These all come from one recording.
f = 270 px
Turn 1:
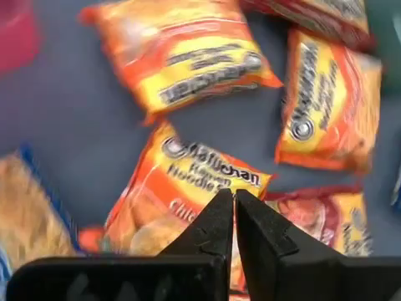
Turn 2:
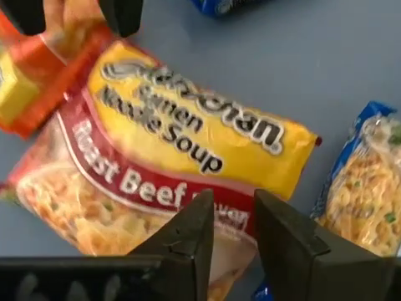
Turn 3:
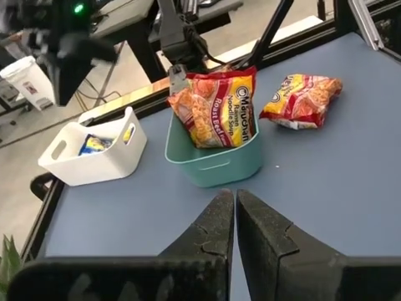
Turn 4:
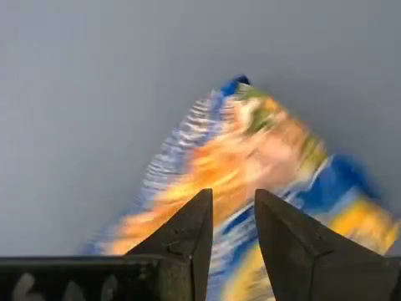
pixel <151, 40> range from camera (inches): 5.2
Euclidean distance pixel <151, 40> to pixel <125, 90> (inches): 1.1
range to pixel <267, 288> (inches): 5.4
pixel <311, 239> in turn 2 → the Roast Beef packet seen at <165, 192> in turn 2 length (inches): 2.3
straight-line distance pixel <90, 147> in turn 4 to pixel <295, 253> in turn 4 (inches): 4.9
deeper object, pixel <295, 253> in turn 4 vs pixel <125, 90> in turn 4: pixel <125, 90> in turn 4
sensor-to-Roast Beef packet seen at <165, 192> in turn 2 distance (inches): 4.1
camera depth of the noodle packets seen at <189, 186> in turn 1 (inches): 8.5
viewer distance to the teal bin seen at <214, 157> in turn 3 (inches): 14.9
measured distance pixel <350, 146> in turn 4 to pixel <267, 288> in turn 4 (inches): 3.3
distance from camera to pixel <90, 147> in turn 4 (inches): 6.0
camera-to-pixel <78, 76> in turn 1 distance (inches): 9.2
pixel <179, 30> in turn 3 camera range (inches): 22.5
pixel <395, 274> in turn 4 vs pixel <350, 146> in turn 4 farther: pixel <350, 146> in turn 4
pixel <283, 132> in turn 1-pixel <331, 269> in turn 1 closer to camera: pixel <331, 269> in turn 1
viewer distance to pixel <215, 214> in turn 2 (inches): 4.0
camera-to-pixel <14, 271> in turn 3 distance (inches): 12.9
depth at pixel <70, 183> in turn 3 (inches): 23.0
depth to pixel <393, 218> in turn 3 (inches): 11.7
